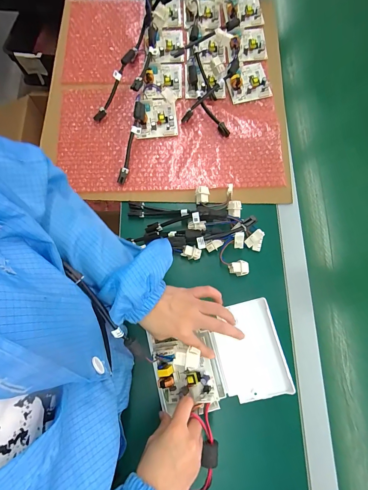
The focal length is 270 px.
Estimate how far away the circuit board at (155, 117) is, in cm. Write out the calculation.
Edge pixels: (138, 123), (177, 123)
Real size ≈ 8.0 cm
Size in pixels = 177 - 138 = 39 px
Distance = focal length * real size / size in pixels = 270 * 8.0 / 39 = 55.4 cm
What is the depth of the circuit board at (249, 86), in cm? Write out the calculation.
Edge pixels: (228, 88), (267, 79)
Real size ≈ 8.4 cm
Size in pixels = sqrt((267 - 228)^2 + (88 - 79)^2) = 40 px
Distance = focal length * real size / size in pixels = 270 * 8.4 / 40 = 56.7 cm
